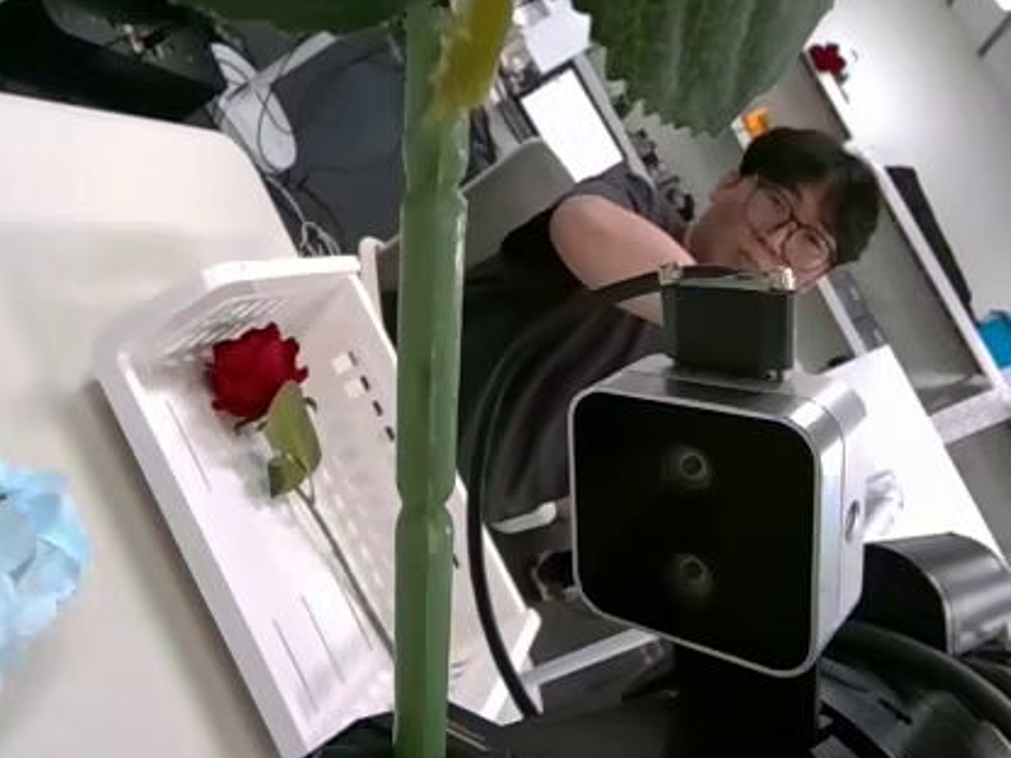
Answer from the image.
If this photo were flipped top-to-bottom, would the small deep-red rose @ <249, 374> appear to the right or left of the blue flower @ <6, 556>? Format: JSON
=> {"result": "right"}
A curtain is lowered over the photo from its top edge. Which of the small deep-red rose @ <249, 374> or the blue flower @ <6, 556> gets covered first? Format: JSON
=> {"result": "the small deep-red rose"}
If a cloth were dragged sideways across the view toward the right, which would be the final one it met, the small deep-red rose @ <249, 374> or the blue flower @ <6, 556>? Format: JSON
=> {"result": "the small deep-red rose"}
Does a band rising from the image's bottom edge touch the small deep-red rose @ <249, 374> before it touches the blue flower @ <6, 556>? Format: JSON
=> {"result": "no"}
